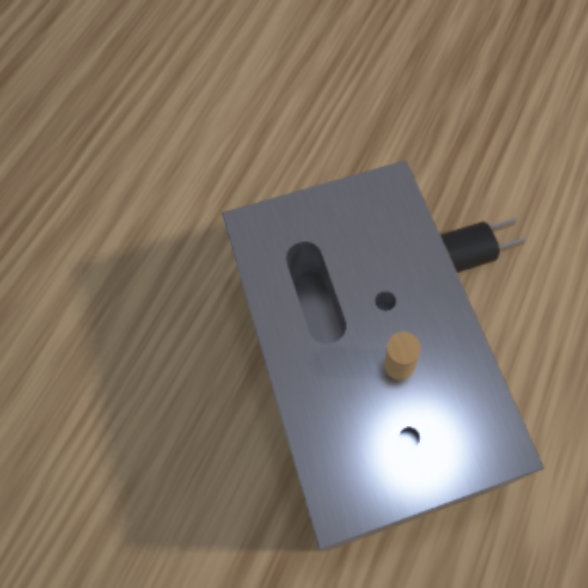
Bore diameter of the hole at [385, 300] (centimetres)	0.9cm
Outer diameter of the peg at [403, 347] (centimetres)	1.2cm
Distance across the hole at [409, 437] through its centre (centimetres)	0.8cm
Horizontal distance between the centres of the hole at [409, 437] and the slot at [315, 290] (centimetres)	7.1cm
